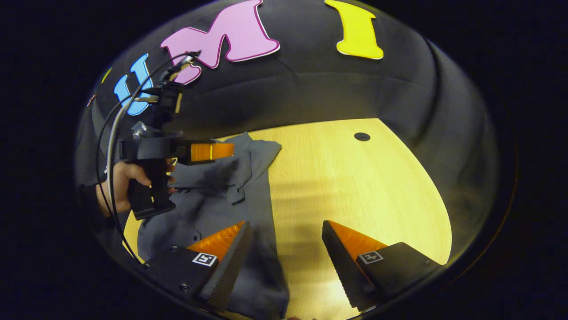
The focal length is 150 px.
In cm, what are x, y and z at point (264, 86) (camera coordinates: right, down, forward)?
(-6.7, -27.8, 38.7)

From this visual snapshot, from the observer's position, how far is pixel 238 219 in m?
0.276

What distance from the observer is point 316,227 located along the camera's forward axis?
23.6cm

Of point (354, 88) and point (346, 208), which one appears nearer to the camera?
point (346, 208)

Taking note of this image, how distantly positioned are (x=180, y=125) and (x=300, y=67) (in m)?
0.552

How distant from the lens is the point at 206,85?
0.351 m

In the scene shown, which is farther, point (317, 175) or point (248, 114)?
point (248, 114)

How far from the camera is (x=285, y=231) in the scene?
0.798 ft

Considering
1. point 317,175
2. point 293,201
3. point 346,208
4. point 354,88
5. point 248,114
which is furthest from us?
point 248,114

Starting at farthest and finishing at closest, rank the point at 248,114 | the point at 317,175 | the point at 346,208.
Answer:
the point at 248,114 → the point at 317,175 → the point at 346,208

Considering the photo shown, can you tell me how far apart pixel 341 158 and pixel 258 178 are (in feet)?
0.737

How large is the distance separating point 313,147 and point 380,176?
0.216 meters

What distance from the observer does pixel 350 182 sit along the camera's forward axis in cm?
29.4

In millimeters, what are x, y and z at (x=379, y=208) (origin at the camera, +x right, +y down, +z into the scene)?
(187, 100, 227)

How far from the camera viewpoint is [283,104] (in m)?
0.456

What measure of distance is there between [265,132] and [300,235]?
44.7cm

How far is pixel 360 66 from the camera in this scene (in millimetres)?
303

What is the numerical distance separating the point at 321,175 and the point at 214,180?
27.5 centimetres

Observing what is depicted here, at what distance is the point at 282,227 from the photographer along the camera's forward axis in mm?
250

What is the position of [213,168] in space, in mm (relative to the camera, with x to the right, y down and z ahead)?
(-209, 14, 379)

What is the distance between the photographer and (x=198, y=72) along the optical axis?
0.974 ft

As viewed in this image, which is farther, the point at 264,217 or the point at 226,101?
the point at 226,101

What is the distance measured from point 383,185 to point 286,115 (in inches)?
16.32
